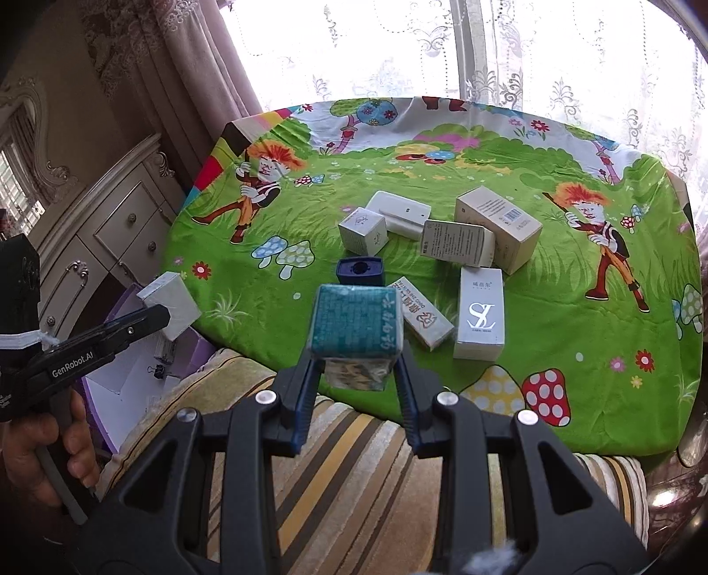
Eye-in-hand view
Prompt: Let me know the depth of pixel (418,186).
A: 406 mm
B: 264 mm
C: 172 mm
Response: A: 406 mm

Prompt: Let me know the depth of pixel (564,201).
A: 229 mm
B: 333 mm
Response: B: 333 mm

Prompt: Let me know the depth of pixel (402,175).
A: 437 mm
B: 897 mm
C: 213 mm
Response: A: 437 mm

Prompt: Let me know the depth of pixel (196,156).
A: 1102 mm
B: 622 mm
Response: B: 622 mm

